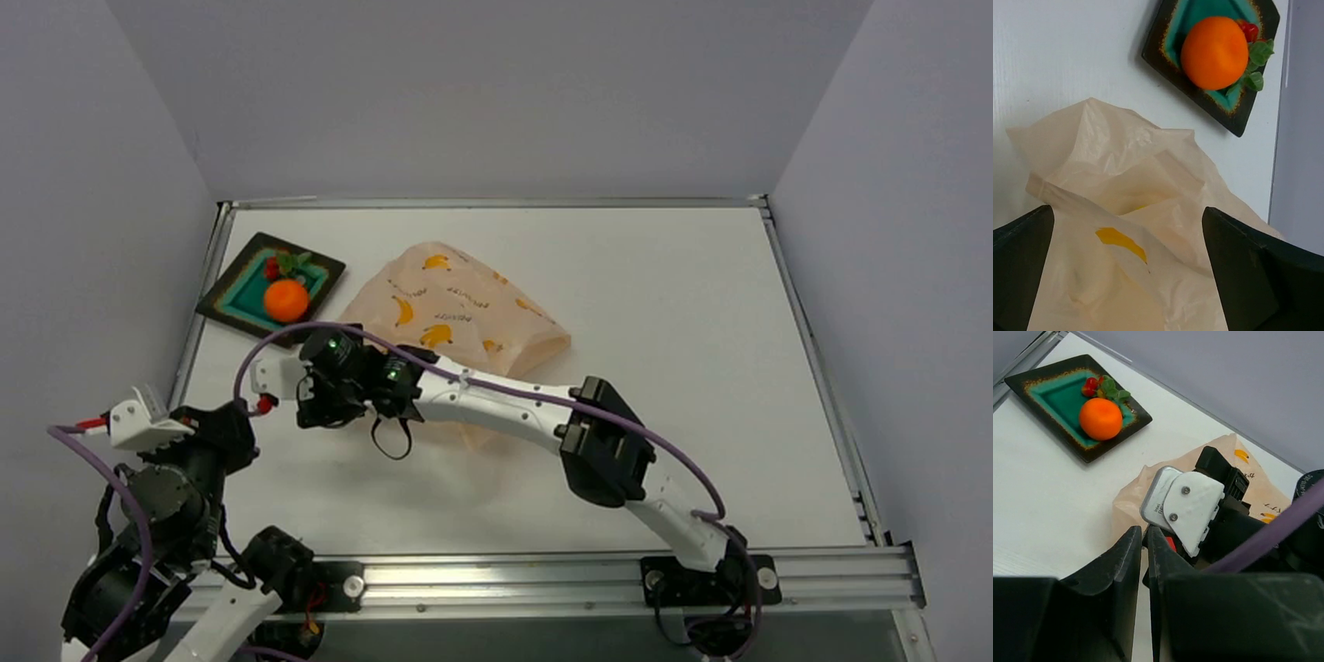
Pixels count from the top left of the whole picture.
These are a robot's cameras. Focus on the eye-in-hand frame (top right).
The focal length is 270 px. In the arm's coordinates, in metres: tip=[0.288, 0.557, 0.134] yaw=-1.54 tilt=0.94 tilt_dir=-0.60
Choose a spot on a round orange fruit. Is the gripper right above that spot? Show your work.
Round orange fruit: pixel (1214, 52)
Where the gripper would land: (1045, 177)
Gap right in the image ≈ 0.158 m
Gap up in the image ≈ 0.120 m
Image right, in the arm's axes = (cos(yaw), sin(yaw)) = (cos(-1.54), sin(-1.54)) = (0.031, -1.000)
Image up, in the arm's axes = (-sin(yaw), cos(yaw)) = (1.000, 0.031)
Move = gap right × image right + gap up × image up = 0.158 × (0.031, -1.000) + 0.120 × (1.000, 0.031) = (0.125, -0.154) m
Goal = tip + move = (0.288, 0.557) + (0.125, -0.154) = (0.413, 0.403) m
Length of the move = √(0.125² + (-0.154)²) = 0.198 m
Lined up (within 0.02 m)? 0.198 ≥ 0.02, so no
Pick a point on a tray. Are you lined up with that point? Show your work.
Tray: pixel (1150, 51)
Where the gripper would land: (1045, 177)
Gap right in the image ≈ 0.107 m
Gap up in the image ≈ 0.121 m
Image right, in the arm's axes = (cos(yaw), sin(yaw)) = (cos(-1.54), sin(-1.54)) = (0.031, -1.000)
Image up, in the arm's axes = (-sin(yaw), cos(yaw)) = (1.000, 0.031)
Move = gap right × image right + gap up × image up = 0.107 × (0.031, -1.000) + 0.121 × (1.000, 0.031) = (0.124, -0.103) m
Goal = tip + move = (0.288, 0.557) + (0.124, -0.103) = (0.412, 0.454) m
Length of the move = √(0.124² + (-0.103)²) = 0.161 m
Lined up (within 0.02 m)? 0.161 ≥ 0.02, so no
